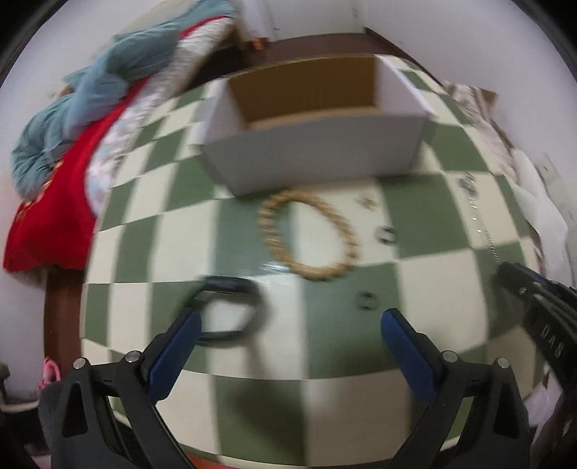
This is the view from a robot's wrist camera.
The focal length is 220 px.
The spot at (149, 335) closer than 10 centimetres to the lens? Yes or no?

No.

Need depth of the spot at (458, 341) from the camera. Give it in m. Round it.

Approximately 0.12 metres.

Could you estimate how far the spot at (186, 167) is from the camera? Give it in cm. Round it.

Approximately 24 centimetres.

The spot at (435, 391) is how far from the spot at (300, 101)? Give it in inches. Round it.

Approximately 11 inches.

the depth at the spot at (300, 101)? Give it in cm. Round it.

Approximately 22 centimetres.

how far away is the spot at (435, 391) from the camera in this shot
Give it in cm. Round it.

Approximately 5 centimetres.

